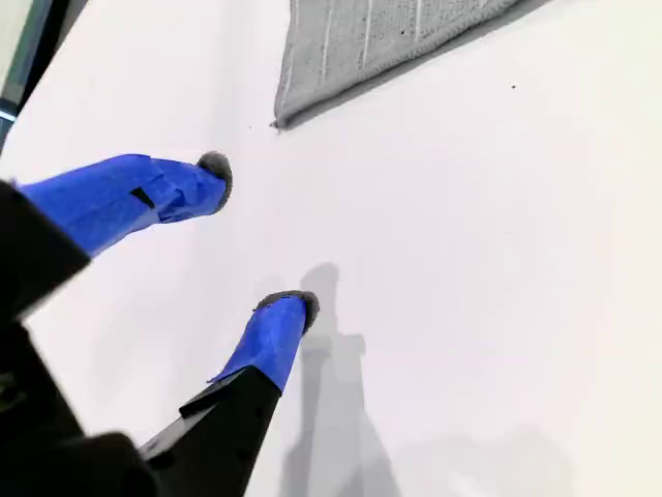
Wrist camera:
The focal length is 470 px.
### Ranking the point at (446, 372) and the point at (638, 345) by distance from the camera, which comes out farther? Reply in plain English.
The point at (446, 372), by depth.

### How far off is the point at (475, 435) from whoever took this picture, in cm? No need to be exact. Reply in plain English.
Looks like 12 centimeters.

### Find the depth of the point at (515, 318). (in cm) No need to be exact. Reply in plain English.
Estimated at 12 centimeters.

### What's the depth of the point at (627, 386) in this frame, in cm? No need to be exact. Reply in plain English.
Approximately 10 centimeters.

### Compute the depth of the point at (555, 217) in camera coordinates. (in cm) No need to be exact. Reply in plain English.
It's about 12 centimeters away.

### What is the distance between the camera and the point at (428, 361), in cm? No need to be exact. Reply in plain English.
14 centimeters or so.

### If you stretched a string from the point at (627, 386) straight to the point at (475, 435), how long would it be, in cm? No need to be exact. Reply in plain English.
About 4 centimeters apart.

